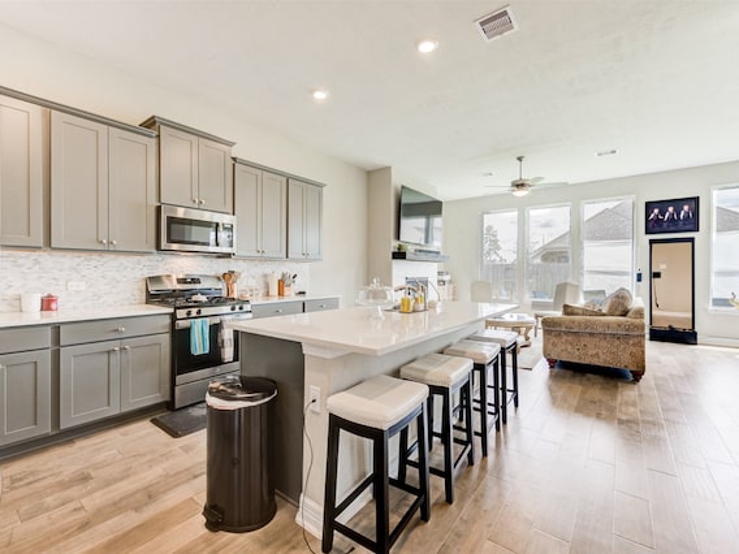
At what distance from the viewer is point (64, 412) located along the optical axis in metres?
2.29

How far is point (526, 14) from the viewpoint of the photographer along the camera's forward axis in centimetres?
247

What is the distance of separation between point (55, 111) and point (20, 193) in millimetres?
667

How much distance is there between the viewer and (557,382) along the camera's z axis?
13.2 feet

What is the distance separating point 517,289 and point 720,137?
4.01m

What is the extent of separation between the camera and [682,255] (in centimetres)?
621

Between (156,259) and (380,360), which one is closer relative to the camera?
(380,360)

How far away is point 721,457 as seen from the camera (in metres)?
2.45

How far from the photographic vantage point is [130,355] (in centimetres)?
262

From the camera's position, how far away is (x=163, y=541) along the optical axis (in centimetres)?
153

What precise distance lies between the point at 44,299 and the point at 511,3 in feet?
13.3

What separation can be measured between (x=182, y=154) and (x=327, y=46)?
1.65 metres

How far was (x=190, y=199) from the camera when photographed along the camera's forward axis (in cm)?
326

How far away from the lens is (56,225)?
2.46 m

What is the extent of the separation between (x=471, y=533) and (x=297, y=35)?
3.40m

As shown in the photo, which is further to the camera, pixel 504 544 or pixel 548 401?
pixel 548 401

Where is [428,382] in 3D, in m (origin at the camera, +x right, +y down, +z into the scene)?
(0.33, 0.61, 1.99)

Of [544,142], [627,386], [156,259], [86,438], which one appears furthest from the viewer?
[544,142]

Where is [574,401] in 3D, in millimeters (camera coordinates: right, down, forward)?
(1992, 1215, 3455)

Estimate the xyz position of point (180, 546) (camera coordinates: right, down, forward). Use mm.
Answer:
(-857, 1216, 1504)

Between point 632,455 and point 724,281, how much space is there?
5593 millimetres

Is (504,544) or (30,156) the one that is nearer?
(504,544)

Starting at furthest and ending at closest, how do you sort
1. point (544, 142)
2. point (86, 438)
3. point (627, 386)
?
point (544, 142)
point (627, 386)
point (86, 438)
